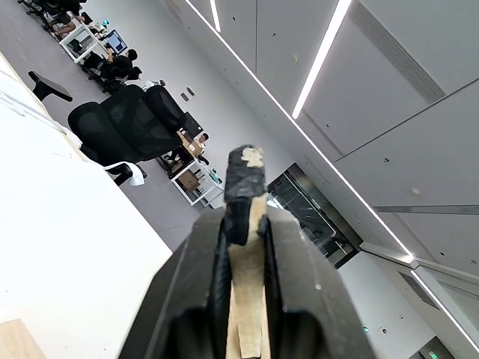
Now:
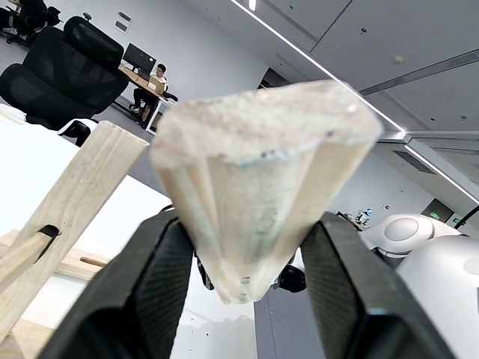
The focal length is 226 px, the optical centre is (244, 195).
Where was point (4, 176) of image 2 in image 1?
[54, 210]
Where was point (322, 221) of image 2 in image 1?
on the gripper
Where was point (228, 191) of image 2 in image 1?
moved
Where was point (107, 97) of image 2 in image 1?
[157, 150]
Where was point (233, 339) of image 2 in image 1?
out of view
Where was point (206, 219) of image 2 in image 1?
moved
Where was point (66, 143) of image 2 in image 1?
[115, 187]
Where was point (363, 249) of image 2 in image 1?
on the gripper
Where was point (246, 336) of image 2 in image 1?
out of view
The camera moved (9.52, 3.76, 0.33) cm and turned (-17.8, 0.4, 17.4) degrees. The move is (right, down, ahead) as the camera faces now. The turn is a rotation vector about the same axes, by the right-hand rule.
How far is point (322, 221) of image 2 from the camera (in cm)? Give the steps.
Same point in image 1: it moves with the camera, so can't triangulate
Depth ≈ 7.3 cm
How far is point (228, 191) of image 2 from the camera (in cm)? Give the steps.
Same point in image 1: it moved, so can't triangulate
Depth ≈ 6.0 cm
